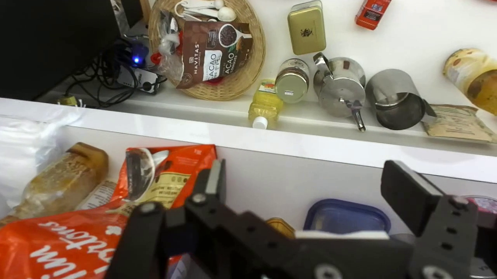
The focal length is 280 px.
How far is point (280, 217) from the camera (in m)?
0.312
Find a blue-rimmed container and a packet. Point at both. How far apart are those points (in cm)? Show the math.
Blue-rimmed container: at (345, 217), depth ≈ 26.8 cm
Packet: at (77, 236), depth ≈ 19.8 cm
Difference across the image ≈ 20.9 cm
Depth difference = 26.8 - 19.8 = 7.0 cm
Distance = sqrt(difference across the image^2 + depth difference^2) = sqrt(20.9^2 + 7.0^2) = 22.0 cm
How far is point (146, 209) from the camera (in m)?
0.104
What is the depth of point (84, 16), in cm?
50.4
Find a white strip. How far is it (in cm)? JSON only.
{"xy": [291, 143], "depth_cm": 28.1}
